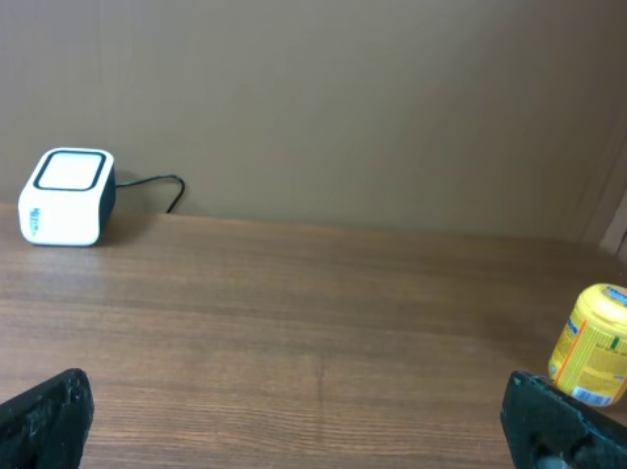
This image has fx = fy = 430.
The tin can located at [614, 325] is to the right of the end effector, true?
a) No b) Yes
b) Yes
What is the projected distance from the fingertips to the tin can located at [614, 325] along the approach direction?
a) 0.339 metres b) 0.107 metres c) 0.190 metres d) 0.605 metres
c) 0.190 metres
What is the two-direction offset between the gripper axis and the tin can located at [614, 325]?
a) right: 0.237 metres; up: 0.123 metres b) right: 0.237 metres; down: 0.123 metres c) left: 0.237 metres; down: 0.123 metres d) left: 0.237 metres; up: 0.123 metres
b) right: 0.237 metres; down: 0.123 metres
